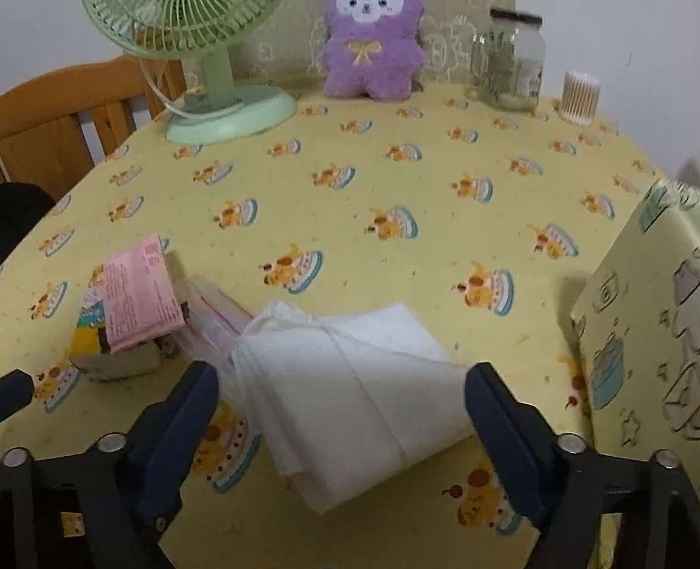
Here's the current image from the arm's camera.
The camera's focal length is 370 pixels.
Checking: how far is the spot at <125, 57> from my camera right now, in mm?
484 mm
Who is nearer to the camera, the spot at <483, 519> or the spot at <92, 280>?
the spot at <483, 519>
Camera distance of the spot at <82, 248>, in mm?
249 mm
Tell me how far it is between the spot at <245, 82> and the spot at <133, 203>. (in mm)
353 mm
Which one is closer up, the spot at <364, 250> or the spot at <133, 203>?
the spot at <364, 250>
